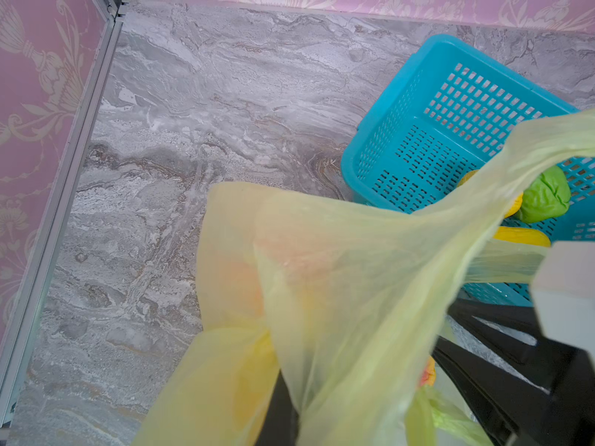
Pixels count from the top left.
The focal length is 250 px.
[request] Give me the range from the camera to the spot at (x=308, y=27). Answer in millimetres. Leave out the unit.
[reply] 462
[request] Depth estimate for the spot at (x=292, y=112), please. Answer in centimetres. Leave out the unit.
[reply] 40.2
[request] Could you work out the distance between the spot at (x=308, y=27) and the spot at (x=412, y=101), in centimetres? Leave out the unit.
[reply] 24.2
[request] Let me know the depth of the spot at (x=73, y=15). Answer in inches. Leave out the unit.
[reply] 16.4
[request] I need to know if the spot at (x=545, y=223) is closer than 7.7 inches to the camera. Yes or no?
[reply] no
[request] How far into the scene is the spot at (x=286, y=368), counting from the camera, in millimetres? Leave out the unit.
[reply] 85
